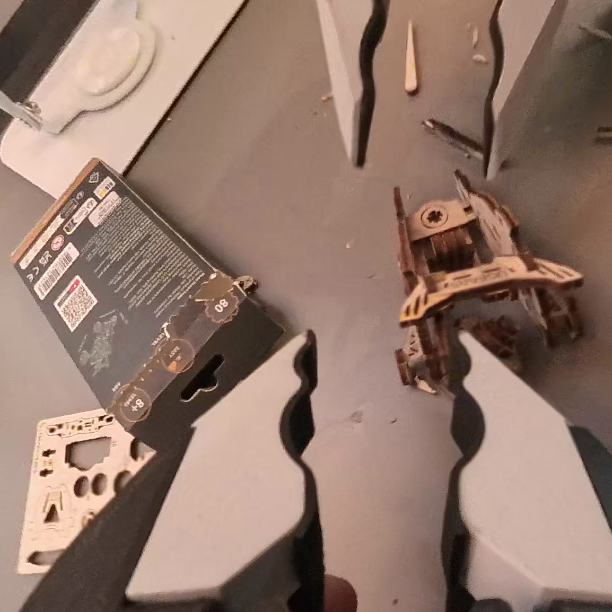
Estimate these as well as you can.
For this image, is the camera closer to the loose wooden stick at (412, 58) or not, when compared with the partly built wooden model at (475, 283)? no
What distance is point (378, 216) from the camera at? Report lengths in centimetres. I'd say 24.4 centimetres.
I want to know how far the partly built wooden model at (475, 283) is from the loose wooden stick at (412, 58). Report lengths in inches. My estimate is 7.5 inches.
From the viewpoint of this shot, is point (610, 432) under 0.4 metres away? yes
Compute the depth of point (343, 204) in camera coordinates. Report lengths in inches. That's 10.2 inches.
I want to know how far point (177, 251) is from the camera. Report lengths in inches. Approximately 10.5 inches.
